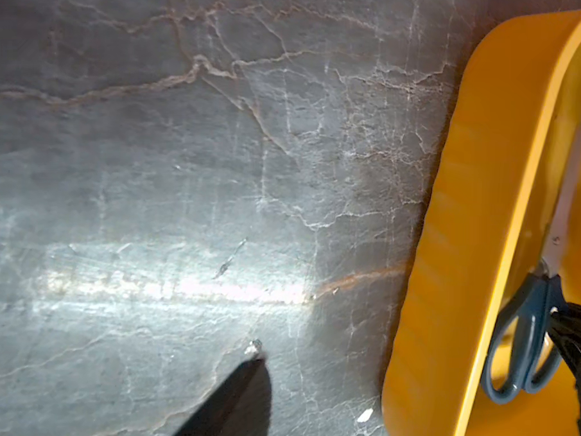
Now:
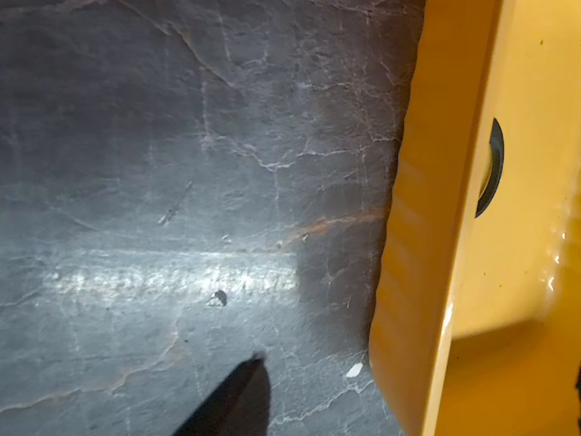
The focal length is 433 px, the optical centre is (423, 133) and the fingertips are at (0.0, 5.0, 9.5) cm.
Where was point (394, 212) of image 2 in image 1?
[416, 269]
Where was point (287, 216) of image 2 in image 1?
[322, 271]
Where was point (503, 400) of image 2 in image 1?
out of view
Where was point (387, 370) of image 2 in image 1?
[399, 416]
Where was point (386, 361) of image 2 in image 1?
[399, 407]
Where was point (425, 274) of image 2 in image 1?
[447, 327]
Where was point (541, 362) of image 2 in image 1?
[535, 413]
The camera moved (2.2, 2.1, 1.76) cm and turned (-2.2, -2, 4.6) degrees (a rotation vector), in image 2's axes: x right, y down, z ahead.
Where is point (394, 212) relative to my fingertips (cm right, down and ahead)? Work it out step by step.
Match in image 1: (416, 269)
Lens distortion: small
Without the rotation = (416, 269) rotated by (2.2, 2, -4.6) degrees = (441, 251)
Disparity in x = 441 − 394 = 47 px
Pixels from centre = 441 − 423 = 18 px
Depth = (focal length × move right − pixels from centre × move ahead) / disparity = (433 × 2.2 − 18 × 1.76) / 47 = (952.6 − 31.68) / 47 = 920.92 / 47 = 19.6 cm
Right of the camera ≈ -1.3 cm
Down from the camera ≈ 3.4 cm
Offset = (right, down, depth) − fingertips = (-1.3, 3.4, 19.6) − (0.0, 5.0, 9.5) = (-1.3, -1.6, 10.1) cm
Between the fingers? no
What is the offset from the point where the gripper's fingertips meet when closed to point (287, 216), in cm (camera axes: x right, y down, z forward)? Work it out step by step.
Match in image 1: (322, 271)
Lens distortion: small
Without the rotation = (322, 271) rotated by (2.2, 2, -4.6) degrees = (349, 259)
Disparity in x = 349 − 287 = 62 px
Pixels from centre = 349 − 423 = -74 px
Depth = (focal length × move right − pixels from centre × move ahead) / disparity = (433 × 2.2 − (-74) × 1.76) / 62 = (952.6 − (-130.24)) / 62 = 1082.84 / 62 = 17.5 cm
Right of the camera ≈ -5.5 cm
Down from the camera ≈ 3.1 cm
Offset = (right, down, depth) − fingertips = (-5.5, 3.1, 17.5) − (0.0, 5.0, 9.5) = (-5.5, -1.9, 8.0) cm
Between the fingers? no
